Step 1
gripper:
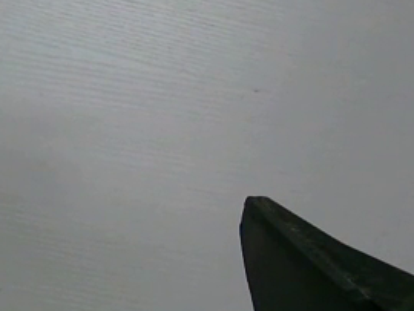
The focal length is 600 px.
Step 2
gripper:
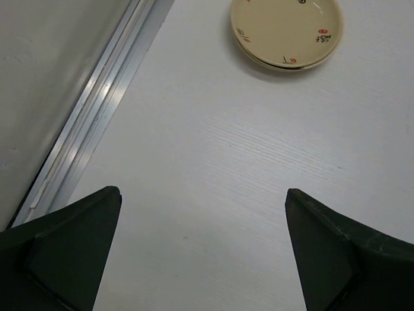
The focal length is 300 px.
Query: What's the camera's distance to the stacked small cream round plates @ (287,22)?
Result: 42.9 cm
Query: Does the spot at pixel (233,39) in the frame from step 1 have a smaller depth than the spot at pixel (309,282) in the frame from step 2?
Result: no
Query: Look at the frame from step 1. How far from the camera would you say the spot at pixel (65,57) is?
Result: 38.0 cm
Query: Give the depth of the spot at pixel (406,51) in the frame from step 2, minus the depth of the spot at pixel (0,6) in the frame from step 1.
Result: 5.7 cm
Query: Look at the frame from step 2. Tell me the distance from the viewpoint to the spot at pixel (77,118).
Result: 40.7 cm
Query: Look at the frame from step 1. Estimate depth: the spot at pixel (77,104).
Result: 38.3 cm
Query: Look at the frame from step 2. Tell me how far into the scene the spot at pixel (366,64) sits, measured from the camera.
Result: 41.8 cm
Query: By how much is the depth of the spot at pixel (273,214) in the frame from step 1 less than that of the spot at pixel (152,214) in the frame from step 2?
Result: 23.9 cm
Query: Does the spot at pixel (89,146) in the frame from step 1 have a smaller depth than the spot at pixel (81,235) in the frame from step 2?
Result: no
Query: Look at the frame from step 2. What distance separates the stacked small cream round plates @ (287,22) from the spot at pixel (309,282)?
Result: 40.5 cm
